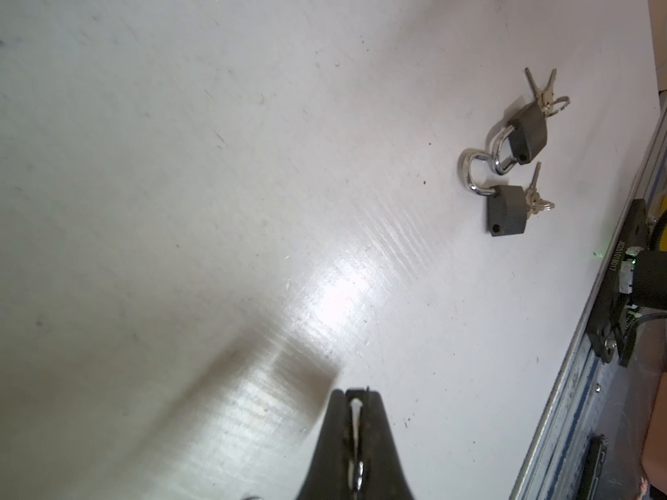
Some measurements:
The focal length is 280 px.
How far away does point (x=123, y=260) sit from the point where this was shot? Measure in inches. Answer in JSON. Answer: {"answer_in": 3.7}
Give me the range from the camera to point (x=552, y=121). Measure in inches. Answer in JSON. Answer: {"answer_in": 8.6}
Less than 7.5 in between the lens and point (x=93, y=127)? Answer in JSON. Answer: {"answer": true}
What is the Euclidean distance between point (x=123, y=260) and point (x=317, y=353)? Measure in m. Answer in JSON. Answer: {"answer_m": 0.080}
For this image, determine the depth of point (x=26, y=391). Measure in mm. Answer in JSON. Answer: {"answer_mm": 87}
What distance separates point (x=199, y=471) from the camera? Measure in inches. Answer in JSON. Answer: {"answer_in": 4.3}
